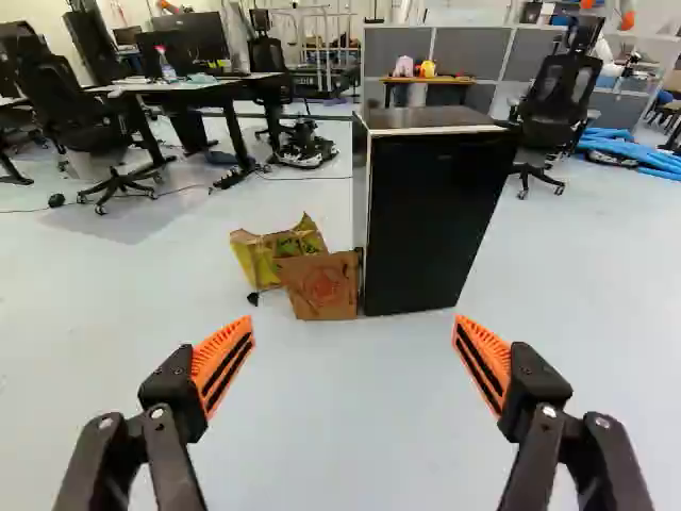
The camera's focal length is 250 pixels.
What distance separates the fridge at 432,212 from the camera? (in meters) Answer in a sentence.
The camera is separated from the fridge at 432,212 by 0.86 metres.
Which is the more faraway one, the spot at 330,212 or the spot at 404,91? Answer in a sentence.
Comparing the spot at 330,212 with the spot at 404,91, the object at greater depth is the spot at 404,91.
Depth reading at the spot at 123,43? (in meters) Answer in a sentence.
The camera sees the spot at 123,43 at a depth of 4.63 metres.
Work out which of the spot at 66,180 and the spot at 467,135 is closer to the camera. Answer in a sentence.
Of the spot at 66,180 and the spot at 467,135, the lower depth value goes to the spot at 467,135.
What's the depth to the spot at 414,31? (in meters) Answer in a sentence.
By my estimate, the spot at 414,31 is 2.67 metres from the camera.
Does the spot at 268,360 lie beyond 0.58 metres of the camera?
yes
